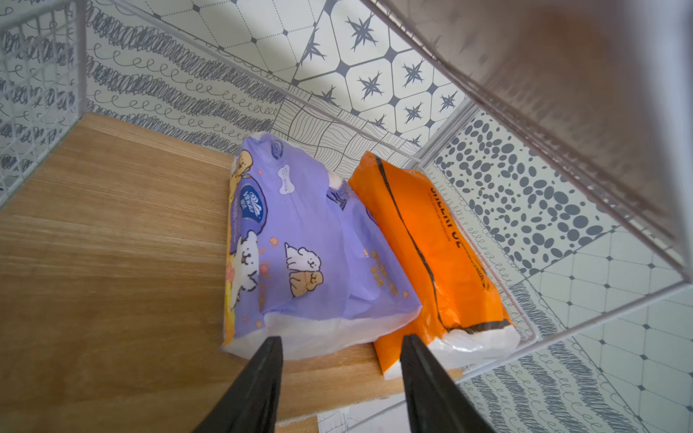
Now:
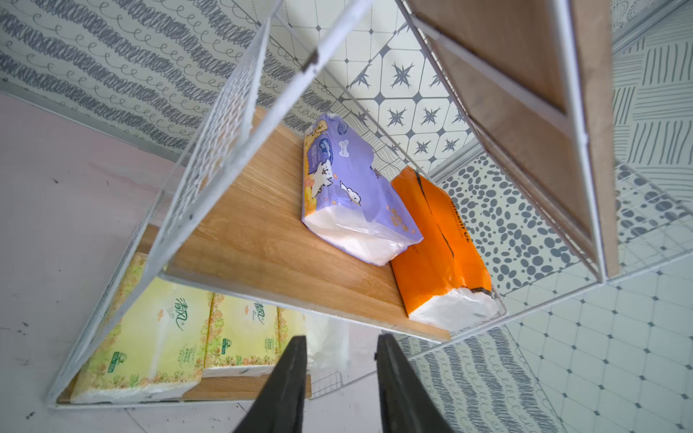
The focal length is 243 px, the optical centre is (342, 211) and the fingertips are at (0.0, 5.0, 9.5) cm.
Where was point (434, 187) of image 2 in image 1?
[402, 171]
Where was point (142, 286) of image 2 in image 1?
out of view
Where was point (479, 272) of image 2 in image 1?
[478, 296]
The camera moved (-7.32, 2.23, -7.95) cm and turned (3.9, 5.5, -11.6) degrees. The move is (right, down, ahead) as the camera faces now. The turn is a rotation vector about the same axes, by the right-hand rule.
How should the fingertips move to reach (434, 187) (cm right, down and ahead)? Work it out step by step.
Match in image 1: (402, 171)
Lens distortion: small
With the camera's turn undone = (402, 171) rotated by (-3.9, -5.5, 11.6) degrees = (382, 199)
Parallax in x = 382 - 434 = -52 px
Pixels from centre = 382 - 342 = 40 px
Depth = (focal length * move right - pixels from centre * move ahead) / parallax = (243 * (-7.32) - 40 * (-7.95)) / (-52) = (-1778.76 - (-318)) / (-52) = -1460.76 / (-52) = 28.1 cm
Right of the camera ≈ 10.7 cm
Down from the camera ≈ -2.6 cm
Offset = (right, down, depth) - fingertips = (10.7, -2.6, 28.1) - (0.0, 5.0, 9.5) = (10.7, -7.6, 18.6) cm
Between the fingers? no
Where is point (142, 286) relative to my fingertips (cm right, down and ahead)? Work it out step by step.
Match in image 1: out of view, so can't triangulate
Depth by eye ≈ 11.2 cm
Right of the camera ≈ -9.2 cm
Down from the camera ≈ 3.3 cm
Offset = (right, down, depth) - fingertips = (-9.2, 3.3, 11.2) - (0.0, 5.0, 9.5) = (-9.2, -1.7, 1.7) cm
Between the fingers? no
